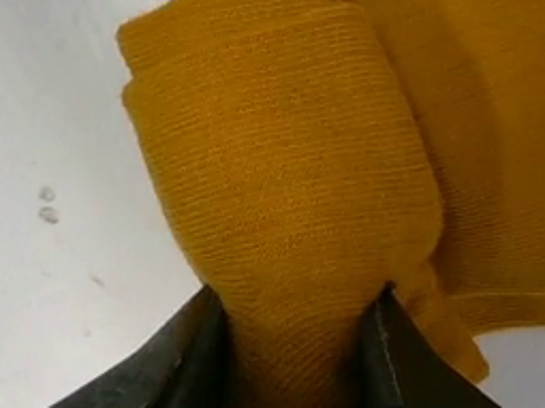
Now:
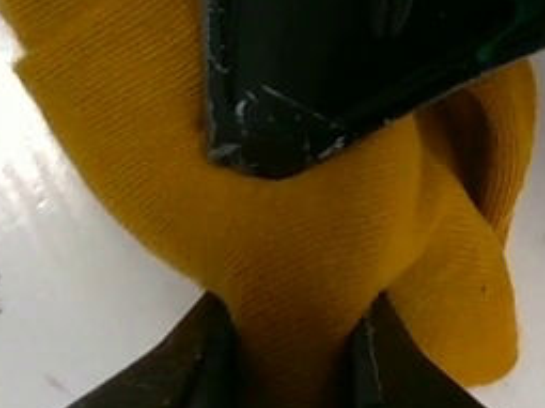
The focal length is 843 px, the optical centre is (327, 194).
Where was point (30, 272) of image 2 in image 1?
[75, 194]
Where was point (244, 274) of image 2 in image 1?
moved
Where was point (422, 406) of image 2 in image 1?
on the gripper
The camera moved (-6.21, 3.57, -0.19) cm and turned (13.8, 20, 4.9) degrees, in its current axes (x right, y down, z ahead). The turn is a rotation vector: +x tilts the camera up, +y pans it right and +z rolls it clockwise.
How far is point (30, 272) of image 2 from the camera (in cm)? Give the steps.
Same point in image 1: (75, 194)
Lens distortion: small
Corrected for the turn = (75, 194) rotated by (-13.8, -20, -4.9) degrees = (-308, 466)
Parallax in x = -308 − 30 = -338 px
Pixels from centre = -308 − 327 = -635 px
Depth = (focal length × move right − pixels from centre × move ahead) ÷ parallax = (843 × (-6.21) − (-635) × (-0.19)) ÷ (-338) = (-5235.03 − 120.65) ÷ (-338) = -5355.68 ÷ (-338) = 15.8 cm
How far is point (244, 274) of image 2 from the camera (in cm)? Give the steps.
Same point in image 1: it moved, so can't triangulate
Depth ≈ 12.1 cm
